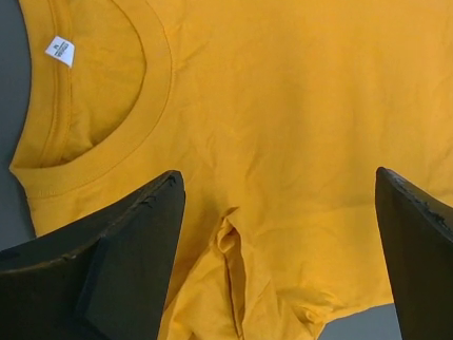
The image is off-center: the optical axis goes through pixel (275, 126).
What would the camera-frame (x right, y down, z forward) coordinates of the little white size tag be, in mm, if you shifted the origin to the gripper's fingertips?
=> (-141, -69, 117)
